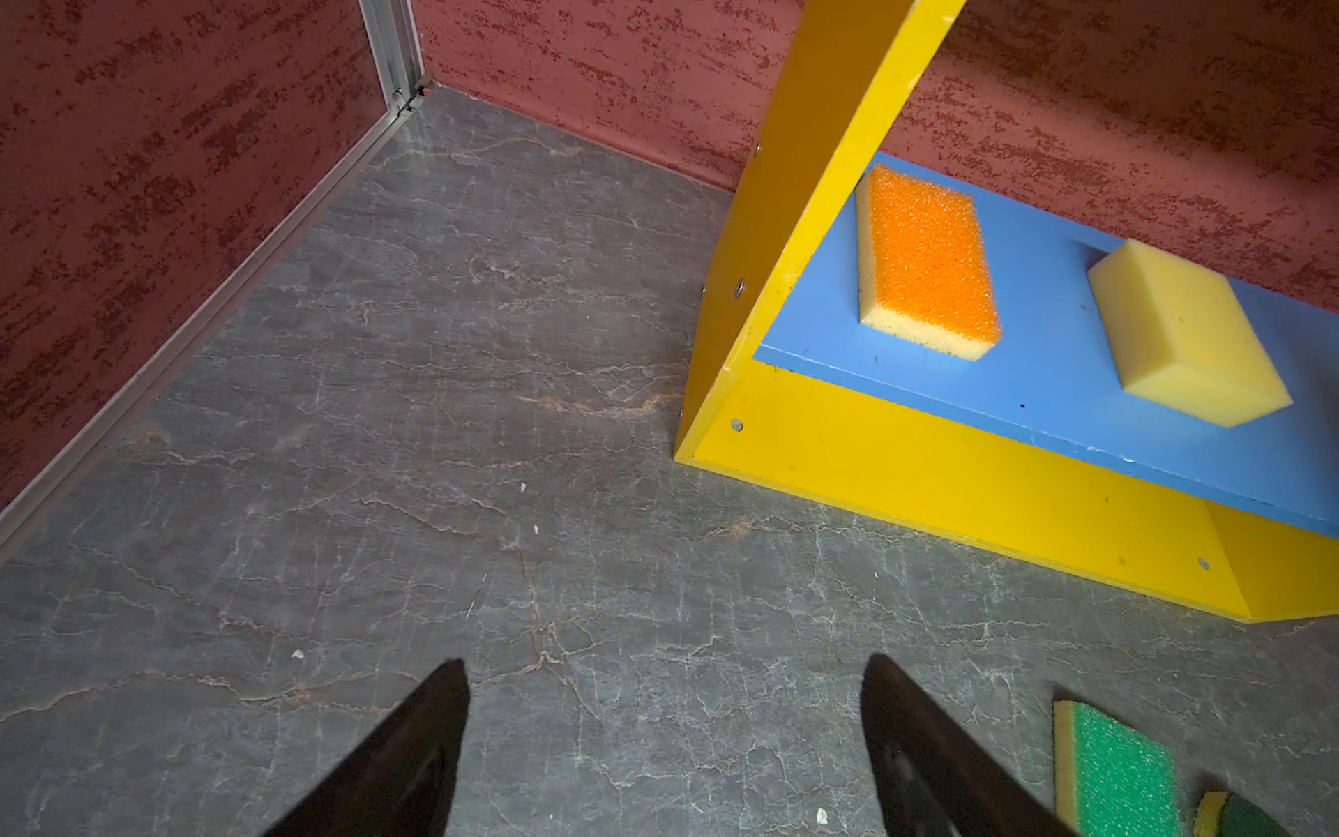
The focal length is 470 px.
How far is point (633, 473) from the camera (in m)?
0.347
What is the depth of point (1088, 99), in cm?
40.3
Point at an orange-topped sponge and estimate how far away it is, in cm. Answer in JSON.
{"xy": [927, 294], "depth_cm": 25.0}
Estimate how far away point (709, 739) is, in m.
0.280
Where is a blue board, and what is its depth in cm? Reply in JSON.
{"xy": [1043, 393], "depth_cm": 26.4}
